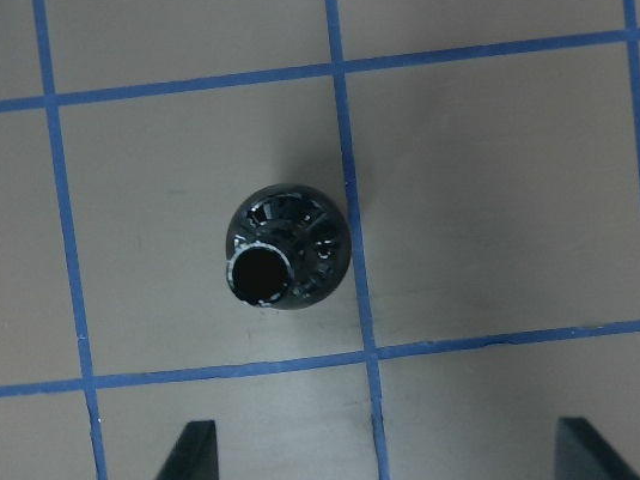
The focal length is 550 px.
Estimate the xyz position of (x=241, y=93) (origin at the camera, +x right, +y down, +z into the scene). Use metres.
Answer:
(-0.065, -0.121, 0.457)

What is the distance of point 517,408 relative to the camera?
0.466 metres

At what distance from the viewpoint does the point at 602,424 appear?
0.464m

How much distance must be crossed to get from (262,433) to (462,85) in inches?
13.30

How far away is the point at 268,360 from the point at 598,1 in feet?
1.319

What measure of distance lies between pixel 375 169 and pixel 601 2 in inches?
8.94

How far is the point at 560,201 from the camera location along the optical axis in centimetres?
45.1

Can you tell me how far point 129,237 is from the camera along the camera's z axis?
0.472m

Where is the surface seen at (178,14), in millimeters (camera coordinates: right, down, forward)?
(-116, -185, 455)

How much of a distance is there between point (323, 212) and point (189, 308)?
0.694 feet

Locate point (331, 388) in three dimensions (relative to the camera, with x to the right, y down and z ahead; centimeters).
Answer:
(1.0, 12.6, 47.3)

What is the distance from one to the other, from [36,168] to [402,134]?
1.008ft

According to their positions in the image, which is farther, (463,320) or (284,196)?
(463,320)

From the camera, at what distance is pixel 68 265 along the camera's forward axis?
0.477m

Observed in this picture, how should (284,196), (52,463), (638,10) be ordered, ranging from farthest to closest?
(52,463) → (638,10) → (284,196)

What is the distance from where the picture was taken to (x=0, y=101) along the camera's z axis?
0.469 m

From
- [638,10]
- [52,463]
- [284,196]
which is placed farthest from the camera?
[52,463]

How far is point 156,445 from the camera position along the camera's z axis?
0.485m

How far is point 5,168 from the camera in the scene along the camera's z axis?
18.62 inches

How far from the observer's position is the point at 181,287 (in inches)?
18.63

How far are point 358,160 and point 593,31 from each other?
0.218 meters

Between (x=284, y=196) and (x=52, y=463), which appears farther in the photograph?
(x=52, y=463)
